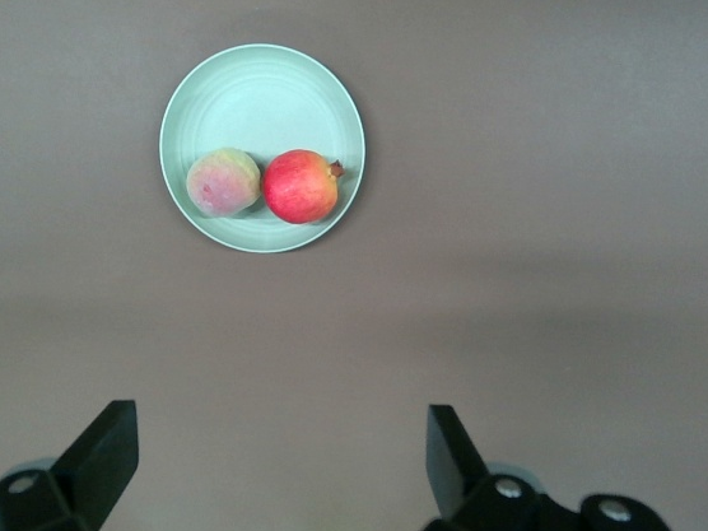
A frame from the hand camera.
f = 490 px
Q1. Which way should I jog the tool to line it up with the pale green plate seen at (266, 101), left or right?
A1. Left

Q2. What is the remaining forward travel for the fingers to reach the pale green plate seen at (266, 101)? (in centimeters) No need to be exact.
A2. 41 cm

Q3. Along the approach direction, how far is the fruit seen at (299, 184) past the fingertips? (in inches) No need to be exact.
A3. 13 in

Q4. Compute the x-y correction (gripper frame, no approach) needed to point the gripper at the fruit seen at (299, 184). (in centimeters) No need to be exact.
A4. Left by 1 cm, up by 7 cm

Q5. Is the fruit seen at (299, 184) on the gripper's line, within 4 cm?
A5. No

